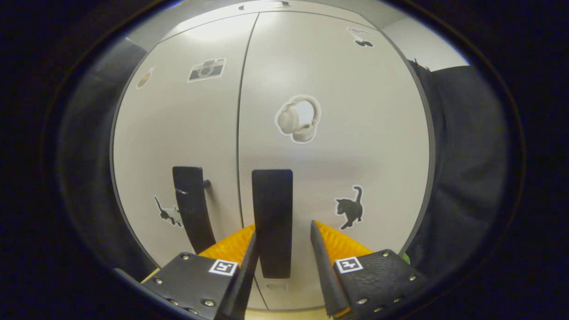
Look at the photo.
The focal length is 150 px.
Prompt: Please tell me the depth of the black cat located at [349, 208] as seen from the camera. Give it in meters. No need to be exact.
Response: 0.14

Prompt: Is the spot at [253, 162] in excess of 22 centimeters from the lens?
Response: no

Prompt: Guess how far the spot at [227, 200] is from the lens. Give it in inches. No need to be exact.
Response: 5

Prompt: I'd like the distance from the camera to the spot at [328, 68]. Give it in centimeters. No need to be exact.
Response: 14

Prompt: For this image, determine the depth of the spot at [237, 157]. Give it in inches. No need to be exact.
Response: 5

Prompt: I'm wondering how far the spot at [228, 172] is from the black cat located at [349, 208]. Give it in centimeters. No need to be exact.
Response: 13

